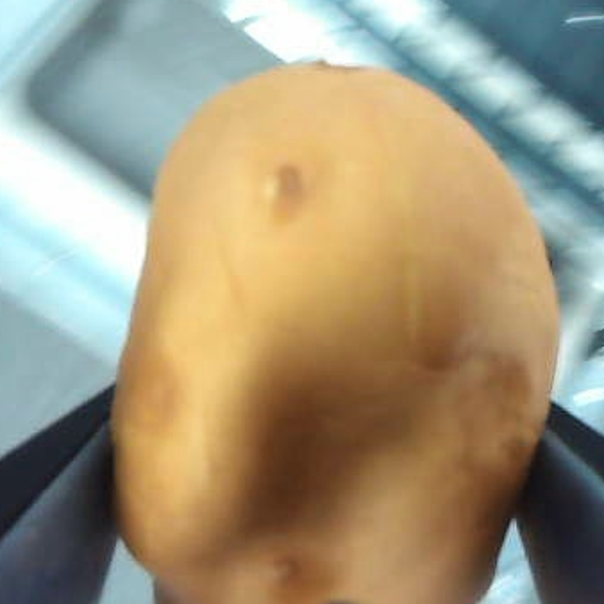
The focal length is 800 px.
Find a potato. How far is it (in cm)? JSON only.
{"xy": [335, 397], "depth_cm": 8.7}
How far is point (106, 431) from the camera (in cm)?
10.9
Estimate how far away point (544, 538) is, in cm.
11.4
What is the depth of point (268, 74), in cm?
10.2
